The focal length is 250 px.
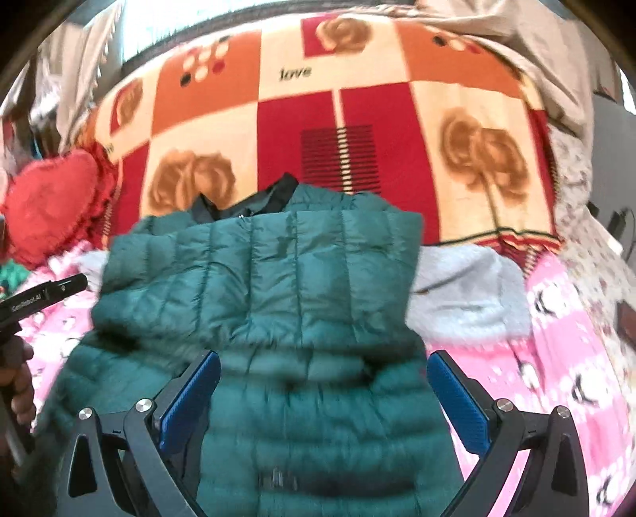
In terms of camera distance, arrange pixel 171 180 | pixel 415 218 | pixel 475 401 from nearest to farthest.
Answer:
pixel 475 401
pixel 415 218
pixel 171 180

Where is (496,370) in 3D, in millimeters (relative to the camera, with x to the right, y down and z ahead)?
(211, 106, 223)

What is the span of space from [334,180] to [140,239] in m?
0.30

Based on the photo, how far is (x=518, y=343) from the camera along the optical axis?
245mm

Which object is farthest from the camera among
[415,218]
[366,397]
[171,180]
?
[171,180]

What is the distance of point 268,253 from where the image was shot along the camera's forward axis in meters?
0.25

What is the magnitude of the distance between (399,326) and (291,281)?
4.55 inches

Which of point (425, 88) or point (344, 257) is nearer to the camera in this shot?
point (344, 257)

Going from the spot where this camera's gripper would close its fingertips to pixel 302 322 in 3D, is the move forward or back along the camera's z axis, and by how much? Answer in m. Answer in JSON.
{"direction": "forward", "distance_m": 0.089}

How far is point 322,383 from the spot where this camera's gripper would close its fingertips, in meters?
0.09

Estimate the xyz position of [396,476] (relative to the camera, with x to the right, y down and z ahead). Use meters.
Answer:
(0.055, 0.142, 0.131)

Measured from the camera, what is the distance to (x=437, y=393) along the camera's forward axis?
9.6cm

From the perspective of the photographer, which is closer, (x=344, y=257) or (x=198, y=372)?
(x=198, y=372)

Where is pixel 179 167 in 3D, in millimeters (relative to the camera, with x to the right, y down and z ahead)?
(-261, -213, 367)

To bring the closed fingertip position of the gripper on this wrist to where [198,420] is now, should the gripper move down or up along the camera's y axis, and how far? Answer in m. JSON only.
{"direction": "down", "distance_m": 0.019}

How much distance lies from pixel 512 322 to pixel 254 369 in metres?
0.31

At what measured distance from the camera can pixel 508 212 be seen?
29.8 centimetres

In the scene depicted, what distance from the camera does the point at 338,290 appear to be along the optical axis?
0.23 meters

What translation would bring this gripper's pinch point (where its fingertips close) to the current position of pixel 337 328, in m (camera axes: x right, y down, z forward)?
(0.015, 0.006, 0.089)

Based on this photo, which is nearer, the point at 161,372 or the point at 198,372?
the point at 198,372

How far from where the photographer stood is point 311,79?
1.029 feet

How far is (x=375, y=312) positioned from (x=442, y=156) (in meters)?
0.28

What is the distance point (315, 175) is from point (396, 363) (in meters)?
0.29

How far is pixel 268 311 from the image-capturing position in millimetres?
223

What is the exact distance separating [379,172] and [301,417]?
1.107 feet

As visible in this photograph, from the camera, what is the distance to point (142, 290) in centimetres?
23.6

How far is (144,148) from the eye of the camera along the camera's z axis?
14.77 inches
